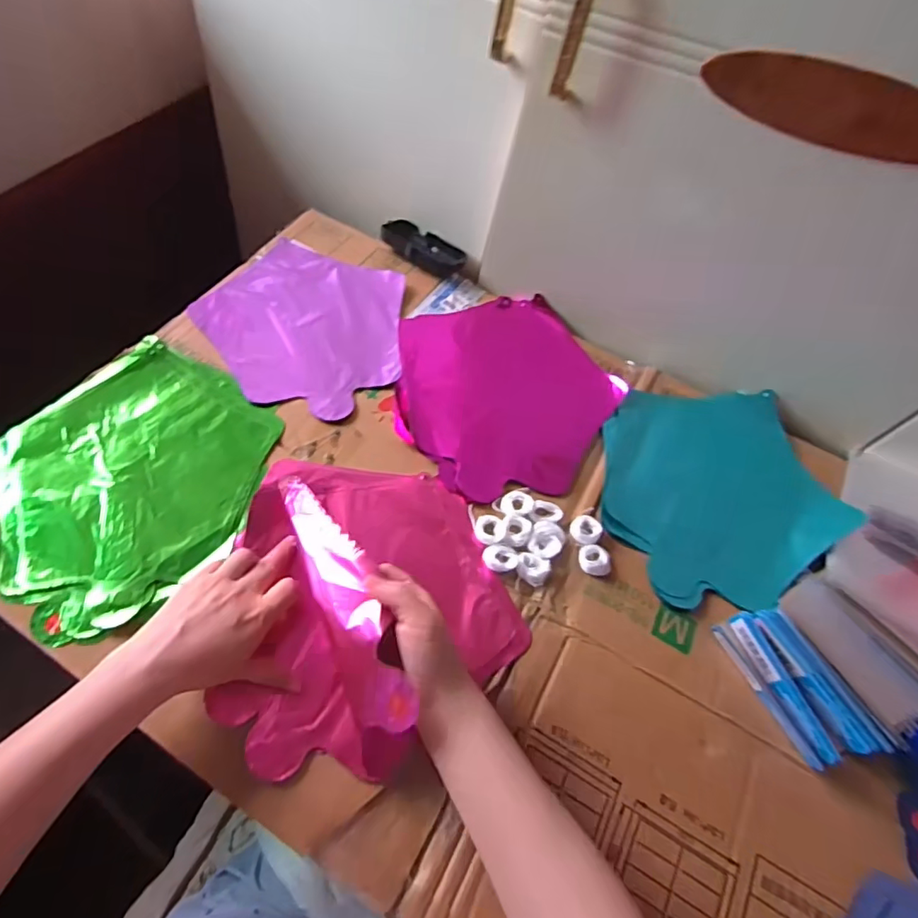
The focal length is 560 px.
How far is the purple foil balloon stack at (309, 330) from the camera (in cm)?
61.5
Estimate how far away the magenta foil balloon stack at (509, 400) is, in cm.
58.7
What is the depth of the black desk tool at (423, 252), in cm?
69.3
